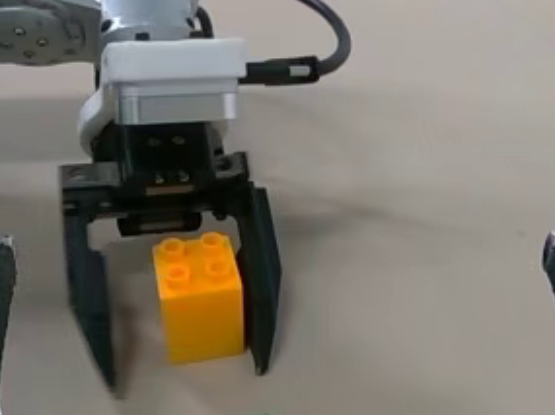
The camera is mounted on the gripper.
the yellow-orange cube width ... 2.9 cm.
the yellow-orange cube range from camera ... 28.2 cm.
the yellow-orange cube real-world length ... 4.5 cm.
